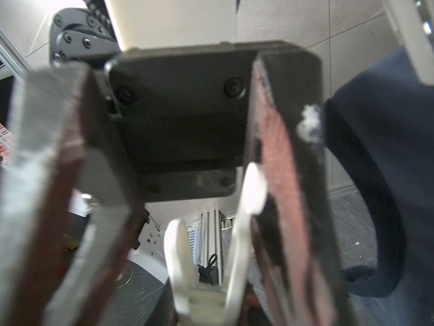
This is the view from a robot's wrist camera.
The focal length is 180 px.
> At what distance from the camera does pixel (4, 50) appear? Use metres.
Roughly 0.412 metres.
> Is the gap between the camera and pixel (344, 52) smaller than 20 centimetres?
No.
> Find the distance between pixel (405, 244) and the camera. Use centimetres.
Around 13.7 centimetres.
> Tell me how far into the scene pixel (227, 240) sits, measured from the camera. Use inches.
25.2 inches or so.
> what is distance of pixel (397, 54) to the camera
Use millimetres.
About 87 millimetres from the camera.
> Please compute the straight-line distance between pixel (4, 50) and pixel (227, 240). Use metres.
Looks like 0.769 metres.
